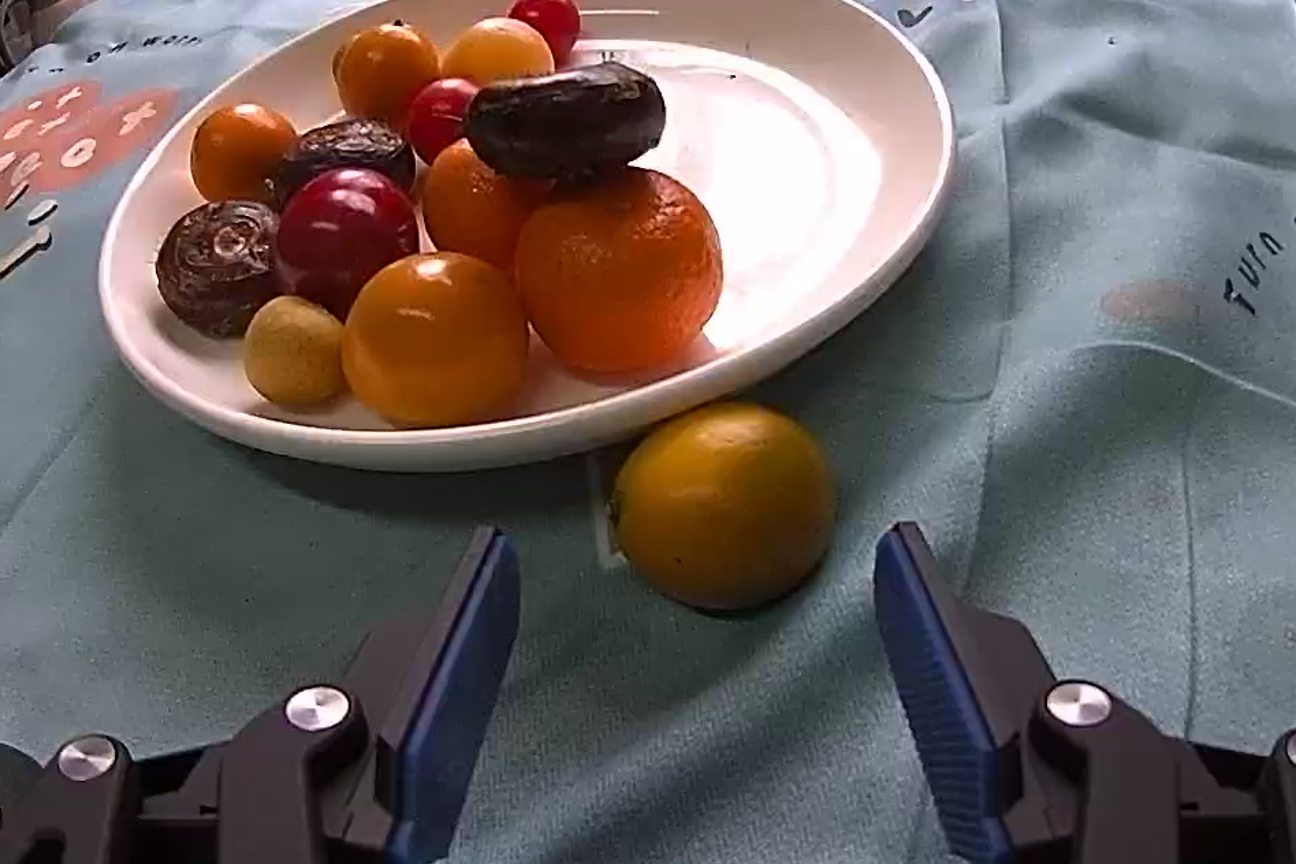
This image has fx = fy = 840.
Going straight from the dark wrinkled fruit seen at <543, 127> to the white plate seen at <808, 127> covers 4.7 inches.
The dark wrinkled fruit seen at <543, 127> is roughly 0.9 inches across.
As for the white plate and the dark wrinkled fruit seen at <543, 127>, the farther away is the white plate.
